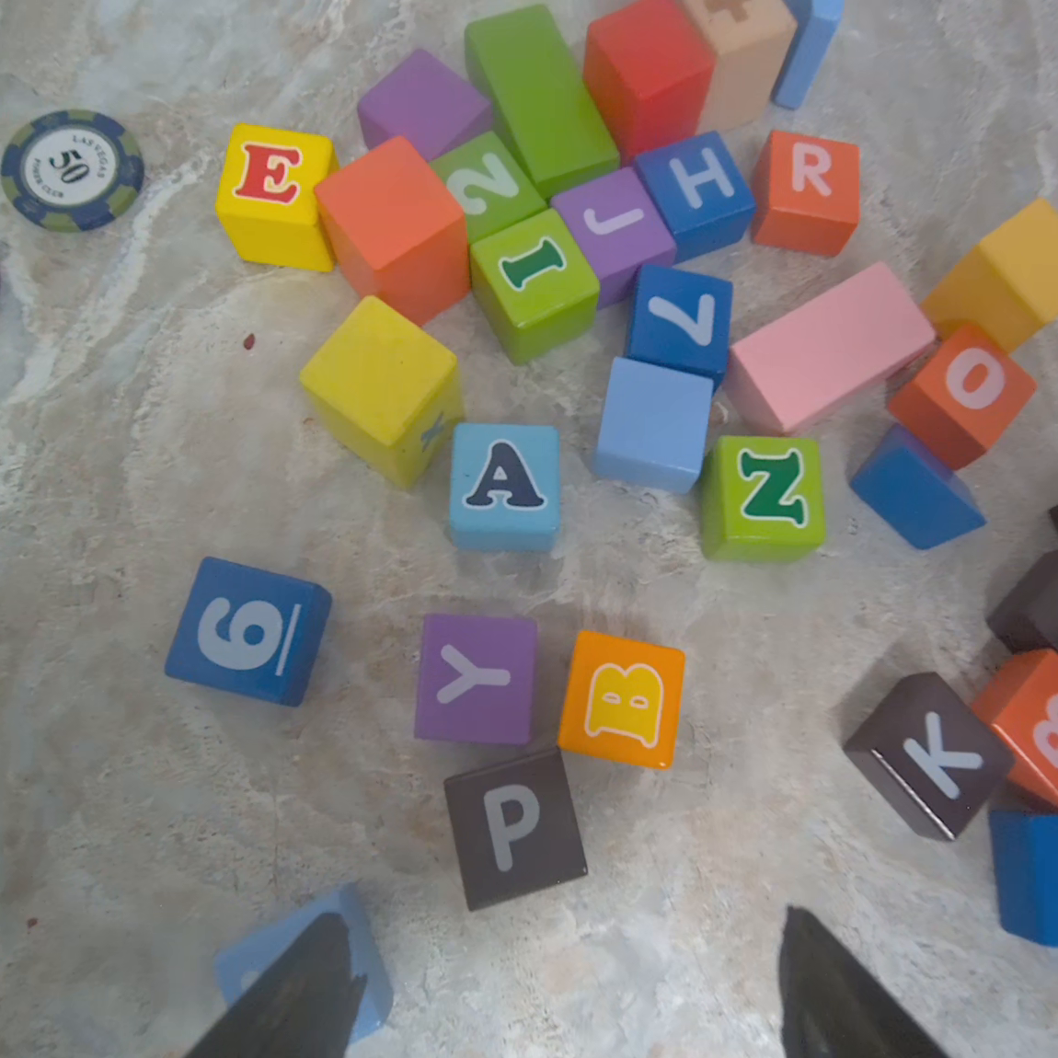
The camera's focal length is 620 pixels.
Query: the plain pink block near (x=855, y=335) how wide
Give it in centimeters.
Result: ~2.9 centimeters
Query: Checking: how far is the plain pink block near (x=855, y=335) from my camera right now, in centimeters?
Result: ~17.7 centimeters
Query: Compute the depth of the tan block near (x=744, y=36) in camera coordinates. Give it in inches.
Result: ~7.0 inches
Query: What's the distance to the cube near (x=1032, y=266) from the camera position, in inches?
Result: ~6.8 inches
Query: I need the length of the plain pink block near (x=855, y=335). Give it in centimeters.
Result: ~6.1 centimeters
